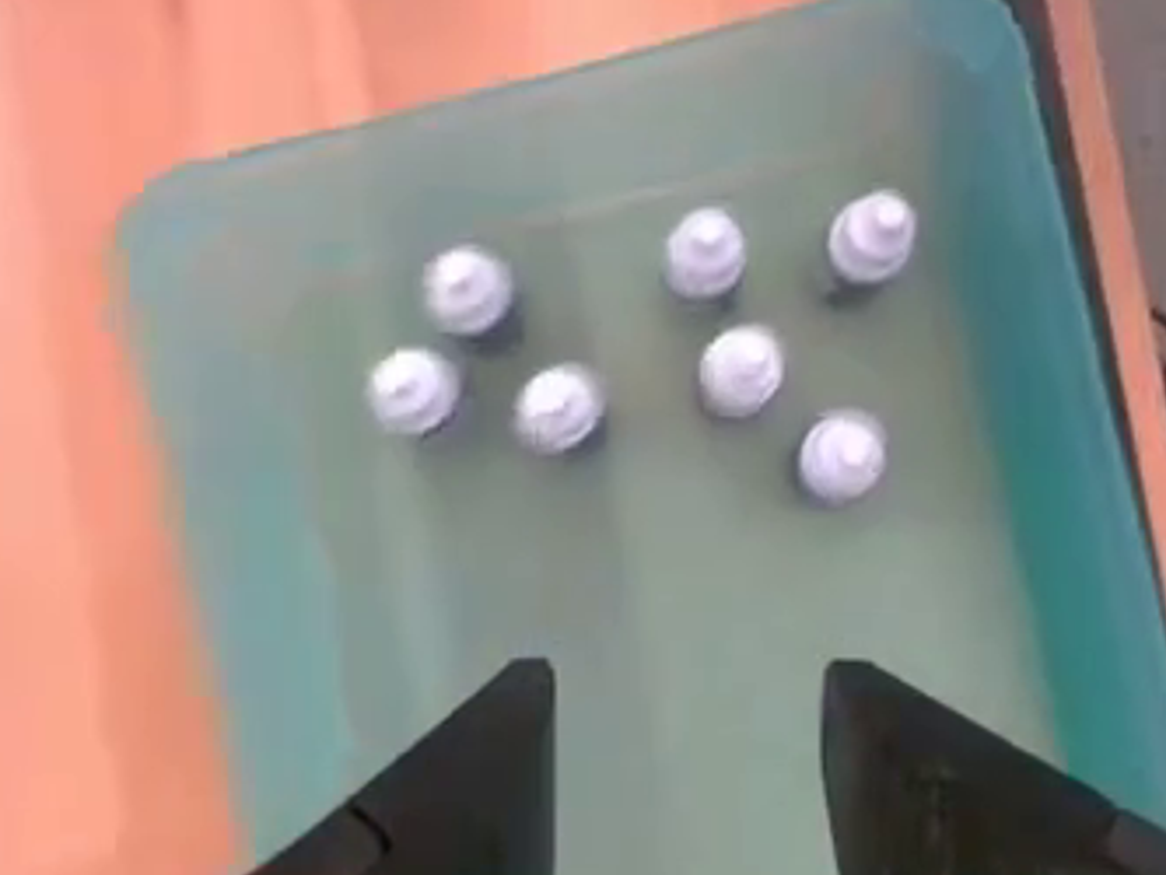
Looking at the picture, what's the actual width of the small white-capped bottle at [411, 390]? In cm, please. Probably around 2.1 cm.
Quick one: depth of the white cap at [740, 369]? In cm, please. Roughly 24.5 cm.
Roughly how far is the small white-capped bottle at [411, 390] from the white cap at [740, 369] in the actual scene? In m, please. I'd say 0.071 m.
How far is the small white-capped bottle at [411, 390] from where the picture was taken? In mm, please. 249 mm from the camera.
